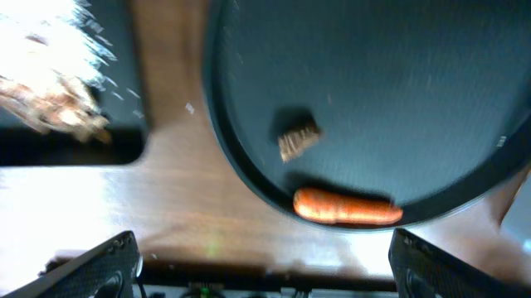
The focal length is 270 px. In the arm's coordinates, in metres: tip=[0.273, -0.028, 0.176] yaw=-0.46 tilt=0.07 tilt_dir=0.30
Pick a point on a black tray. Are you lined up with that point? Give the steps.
Black tray: at (28, 148)
Spot straight below the gripper: (256, 108)
Gap right in the picture ≈ -0.228 m
Gap up in the picture ≈ -0.039 m
Picture right, in the arm's axes = (cos(yaw), sin(yaw)) = (cos(-0.46), sin(-0.46)) = (0.896, -0.444)
Picture up, in the arm's axes = (-sin(yaw), cos(yaw)) = (0.444, 0.896)
Move = gap right × picture right + gap up × picture up = -0.228 × (0.896, -0.444) + (-0.039) × (0.444, 0.896) = (-0.222, 0.066) m
Goal = tip + move = (0.273, -0.028) + (-0.222, 0.066) = (0.051, 0.038) m
Distance to move = √((-0.222)² + 0.066²) = 0.232 m
Lined up (within 0.02 m)? 0.232 ≥ 0.02, so no
